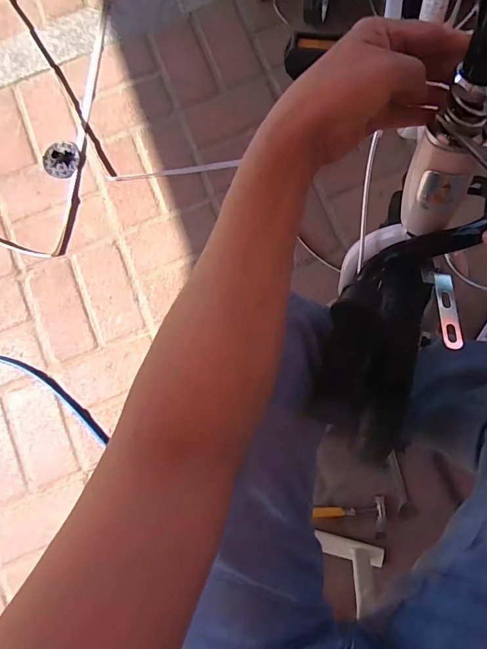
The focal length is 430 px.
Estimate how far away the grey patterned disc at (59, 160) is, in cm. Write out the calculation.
Opposite edges: (42, 160), (80, 160)
True size ≈ 7.7 cm
Size in the image = 80 - 42 = 38 px
Distance from the camera = focal length * true size / size in the image = 430 * 7.7 / 38 = 87.1 cm
